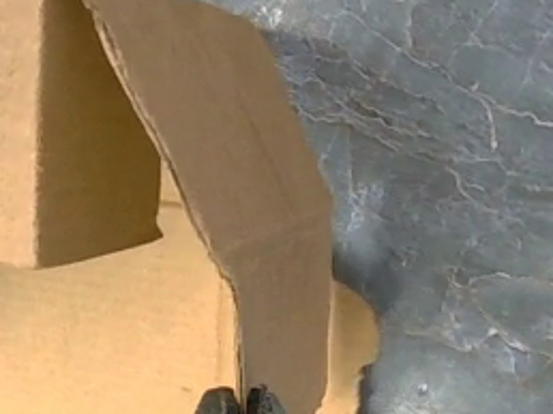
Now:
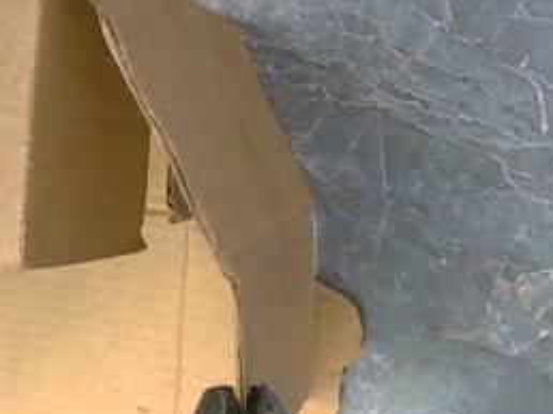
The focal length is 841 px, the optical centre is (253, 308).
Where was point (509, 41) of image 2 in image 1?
[462, 66]
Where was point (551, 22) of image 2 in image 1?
[500, 50]
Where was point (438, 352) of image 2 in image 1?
[398, 347]
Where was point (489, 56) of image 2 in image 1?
[445, 79]
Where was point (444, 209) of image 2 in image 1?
[404, 216]
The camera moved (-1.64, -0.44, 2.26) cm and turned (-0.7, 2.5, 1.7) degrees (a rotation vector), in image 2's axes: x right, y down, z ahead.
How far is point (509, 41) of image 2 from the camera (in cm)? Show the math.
Same point in image 1: (462, 66)
Lens distortion: small
Corrected for the turn = (462, 66) rotated by (0.7, -2.5, -1.7) degrees = (417, 52)
Disparity in x = 417 - 509 = -92 px
Pixels from centre = 417 - 253 = 164 px
Depth = (focal length * move right - pixels from centre * move ahead) / disparity = (841 * (-1.64) - 164 * 2.26) / (-92) = (-1379.24 - 370.64) / (-92) = -1749.88 / (-92) = 19.0 cm
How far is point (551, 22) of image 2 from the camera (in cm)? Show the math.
Same point in image 1: (500, 50)
Lens distortion: small
Corrected for the turn = (500, 50) rotated by (0.7, -2.5, -1.7) degrees = (454, 35)
Disparity in x = 454 - 551 = -97 px
Pixels from centre = 454 - 253 = 201 px
Depth = (focal length * move right - pixels from centre * move ahead) / disparity = (841 * (-1.64) - 201 * 2.26) / (-97) = (-1379.24 - 454.26) / (-97) = -1833.5 / (-97) = 18.9 cm
